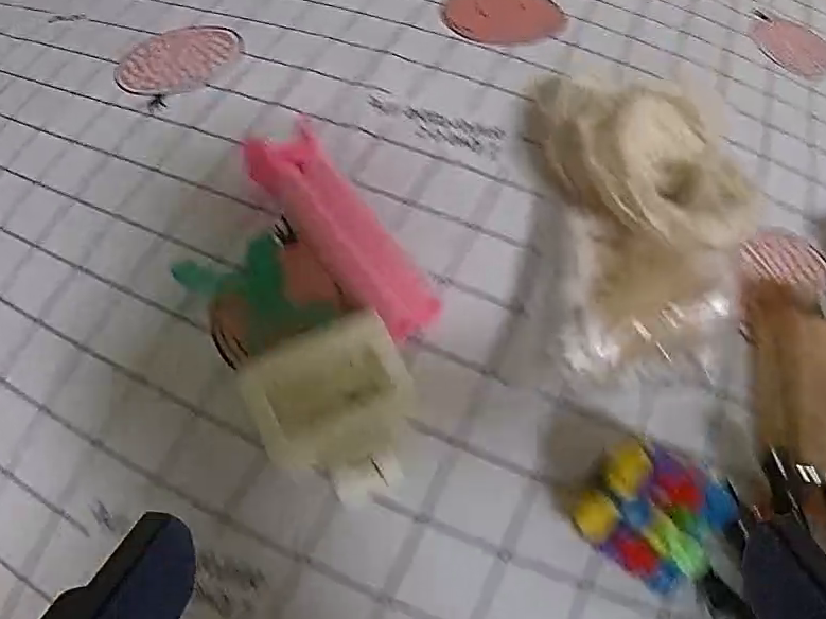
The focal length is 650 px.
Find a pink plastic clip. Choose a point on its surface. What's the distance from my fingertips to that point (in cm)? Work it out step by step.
Where the fingertips would meet: pixel (465, 504), depth ~ 13.1 cm
Pink plastic clip: pixel (343, 231), depth ~ 23.0 cm
Forward = object depth - fingertip depth = 23.0 - 13.1 = 9.9 cm
Right of the fingertips ~ -4.4 cm
Down from the fingertips ~ -7.2 cm
Straight-line distance = sqrt(forward**2 + right**2 + down**2) = sqrt(9.9**2 + (-4.4)**2 + (-7.2)**2) = 13.0 cm
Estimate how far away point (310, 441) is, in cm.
19.1
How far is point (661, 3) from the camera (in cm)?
36.5
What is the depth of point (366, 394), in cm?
20.0
